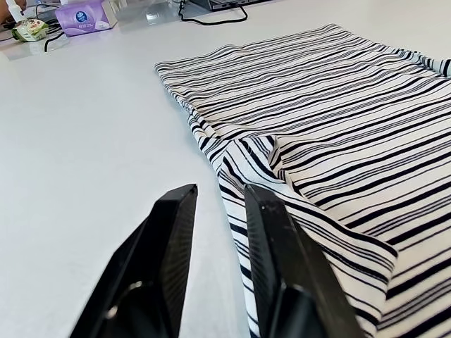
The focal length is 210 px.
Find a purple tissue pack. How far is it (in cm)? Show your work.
Pixel: (93, 15)
Edge pixels: (59, 21), (113, 12)
Size in the image = √((113 - 59)² + (21 - 12)²) = 55 px
True size ≈ 13.6 cm
Depth = focal length · true size / size in the image = 210 · 13.6 / 55 = 51.9 cm
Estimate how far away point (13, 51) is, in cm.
52.7
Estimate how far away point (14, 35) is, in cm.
57.1
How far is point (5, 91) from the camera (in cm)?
34.7
